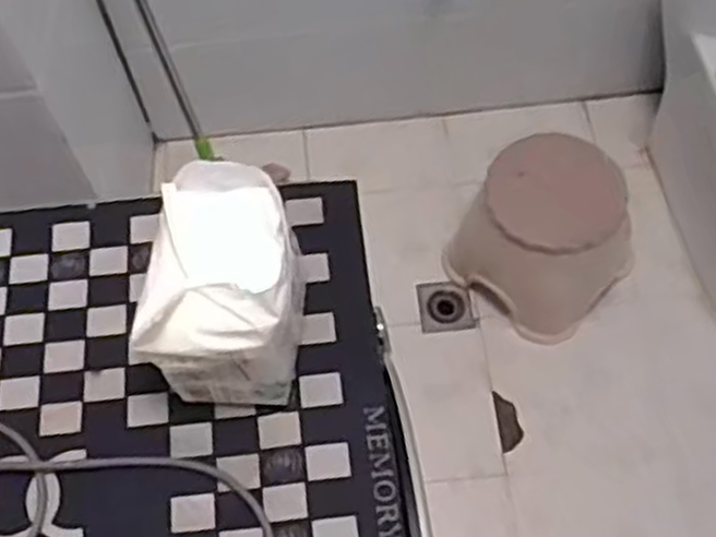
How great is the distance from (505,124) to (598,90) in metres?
0.23

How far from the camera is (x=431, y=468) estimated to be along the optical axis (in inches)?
62.16

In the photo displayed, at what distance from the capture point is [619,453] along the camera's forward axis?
5.263ft

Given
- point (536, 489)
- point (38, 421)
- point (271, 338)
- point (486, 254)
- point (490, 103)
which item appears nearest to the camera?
point (271, 338)

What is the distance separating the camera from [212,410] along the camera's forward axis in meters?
0.71

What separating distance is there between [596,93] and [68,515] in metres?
1.61

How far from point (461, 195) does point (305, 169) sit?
0.35m

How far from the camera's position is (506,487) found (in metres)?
1.58

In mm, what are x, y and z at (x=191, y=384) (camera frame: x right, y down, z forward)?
(-132, 92, 682)

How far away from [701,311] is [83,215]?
1.35 m

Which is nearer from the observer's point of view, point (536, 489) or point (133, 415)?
point (133, 415)

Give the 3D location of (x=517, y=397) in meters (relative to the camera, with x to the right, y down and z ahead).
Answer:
(0.302, 0.245, 1.660)

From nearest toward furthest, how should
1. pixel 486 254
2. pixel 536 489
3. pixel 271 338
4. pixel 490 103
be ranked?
pixel 271 338 < pixel 536 489 < pixel 486 254 < pixel 490 103

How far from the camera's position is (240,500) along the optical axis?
2.175ft

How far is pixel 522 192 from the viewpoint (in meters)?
1.59

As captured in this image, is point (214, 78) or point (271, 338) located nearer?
point (271, 338)

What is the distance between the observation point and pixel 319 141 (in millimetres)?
1903

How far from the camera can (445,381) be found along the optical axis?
1.66 meters

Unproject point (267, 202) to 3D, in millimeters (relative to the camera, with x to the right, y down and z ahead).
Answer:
(-65, -47, 620)

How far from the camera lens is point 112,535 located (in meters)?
0.65

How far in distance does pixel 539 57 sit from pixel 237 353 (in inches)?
61.35

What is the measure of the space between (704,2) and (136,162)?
1.16 metres

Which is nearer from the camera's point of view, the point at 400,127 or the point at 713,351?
the point at 713,351
